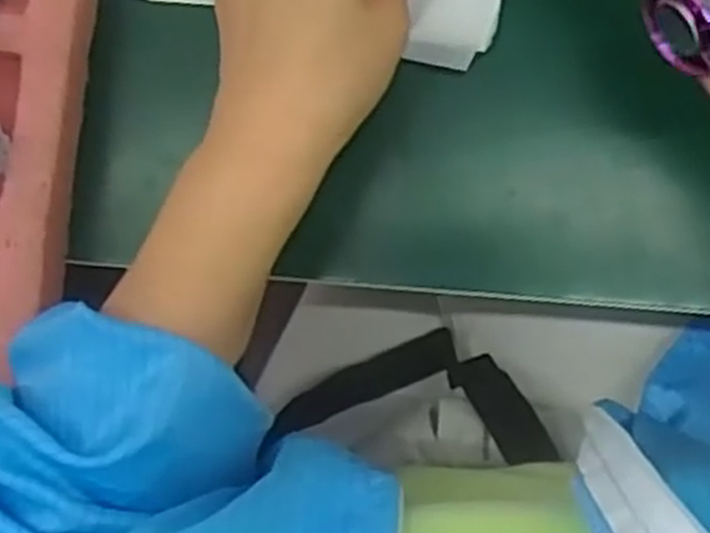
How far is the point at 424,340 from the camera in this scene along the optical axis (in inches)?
22.55

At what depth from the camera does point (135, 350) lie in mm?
318

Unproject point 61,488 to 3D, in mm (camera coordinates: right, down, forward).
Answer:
(-103, 77, 321)

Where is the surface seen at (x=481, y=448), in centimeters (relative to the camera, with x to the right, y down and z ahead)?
(6.2, 9.0, 47.0)

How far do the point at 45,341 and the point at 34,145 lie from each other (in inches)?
3.64

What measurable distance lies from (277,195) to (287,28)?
5.8 centimetres

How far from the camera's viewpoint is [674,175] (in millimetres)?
428

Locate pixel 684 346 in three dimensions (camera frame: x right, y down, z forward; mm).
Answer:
(169, 41, 492)

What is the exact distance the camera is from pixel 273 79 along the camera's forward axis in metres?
0.318

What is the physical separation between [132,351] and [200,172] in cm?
6.8

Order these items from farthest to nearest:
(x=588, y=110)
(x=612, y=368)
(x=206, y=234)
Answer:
(x=612, y=368), (x=588, y=110), (x=206, y=234)

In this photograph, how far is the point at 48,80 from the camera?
0.373 metres

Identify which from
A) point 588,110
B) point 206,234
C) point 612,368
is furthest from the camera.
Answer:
point 612,368

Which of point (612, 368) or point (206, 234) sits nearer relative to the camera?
point (206, 234)

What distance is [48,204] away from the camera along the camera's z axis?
0.378 m

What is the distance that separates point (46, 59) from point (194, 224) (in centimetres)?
11.0

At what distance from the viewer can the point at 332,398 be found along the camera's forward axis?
0.552 metres

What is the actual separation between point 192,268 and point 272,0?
0.098 metres

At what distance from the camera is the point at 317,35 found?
0.314 meters

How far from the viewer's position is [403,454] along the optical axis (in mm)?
474

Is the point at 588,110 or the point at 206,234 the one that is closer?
the point at 206,234

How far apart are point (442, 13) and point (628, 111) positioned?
0.104m
